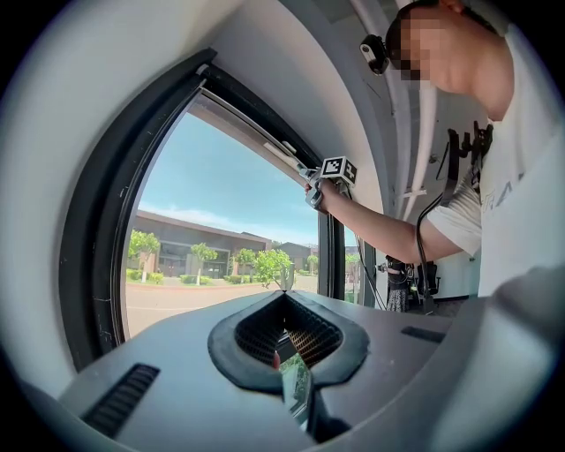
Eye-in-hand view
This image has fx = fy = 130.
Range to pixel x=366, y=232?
Pixel x=366, y=232 appears at a camera distance of 12.7 inches.
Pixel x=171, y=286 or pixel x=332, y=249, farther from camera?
Comparing pixel x=332, y=249 and pixel x=171, y=286, the more distant object is pixel x=332, y=249.
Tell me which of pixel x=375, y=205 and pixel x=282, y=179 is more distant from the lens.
Between pixel x=375, y=205 and pixel x=282, y=179, the object deeper in the scene is pixel x=375, y=205.
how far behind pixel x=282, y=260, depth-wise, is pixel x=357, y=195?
With pixel x=282, y=260 set to zero depth, pixel x=357, y=195 sits at 23.6 inches.
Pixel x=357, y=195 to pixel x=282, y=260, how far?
Going straight from pixel x=357, y=195 to pixel x=282, y=260 covers 40.2 inches.
